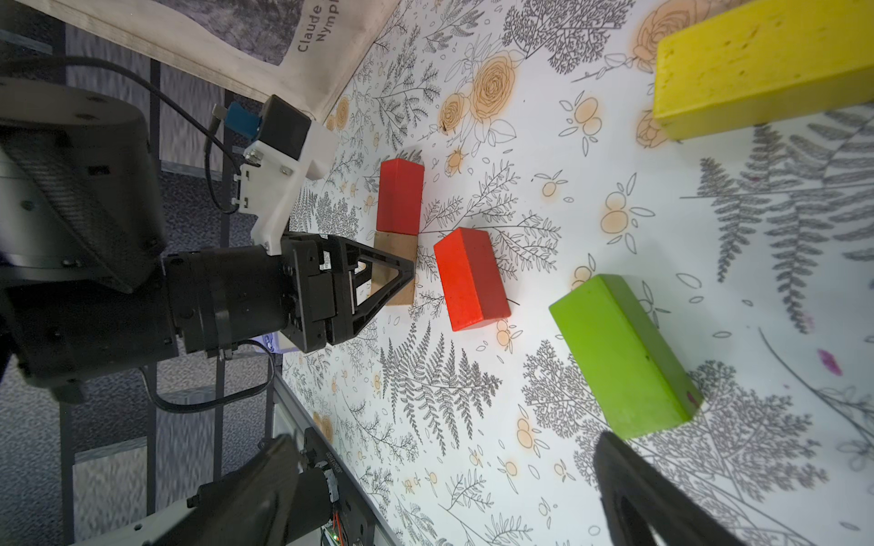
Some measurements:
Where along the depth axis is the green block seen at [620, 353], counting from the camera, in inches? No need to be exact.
approximately 5 in
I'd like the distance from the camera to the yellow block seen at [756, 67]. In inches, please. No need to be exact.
approximately 4 in
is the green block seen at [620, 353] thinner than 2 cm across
no
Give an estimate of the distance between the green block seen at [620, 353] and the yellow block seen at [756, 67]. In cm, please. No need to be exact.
approximately 10 cm
